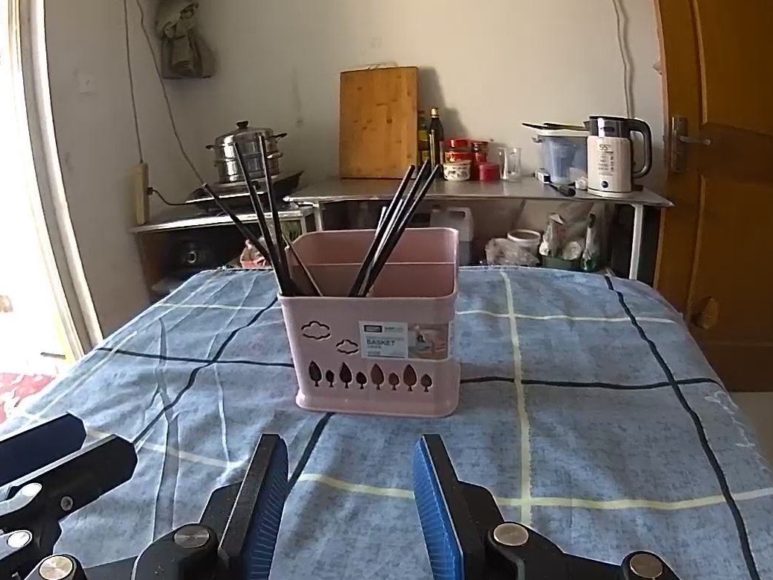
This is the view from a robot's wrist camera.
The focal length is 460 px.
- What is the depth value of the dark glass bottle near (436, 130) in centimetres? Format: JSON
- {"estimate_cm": 157.0}
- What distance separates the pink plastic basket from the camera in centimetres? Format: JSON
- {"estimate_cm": 37.5}
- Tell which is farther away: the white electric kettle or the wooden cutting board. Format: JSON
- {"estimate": "wooden cutting board"}
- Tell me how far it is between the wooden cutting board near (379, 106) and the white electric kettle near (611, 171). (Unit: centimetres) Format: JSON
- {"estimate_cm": 89.4}
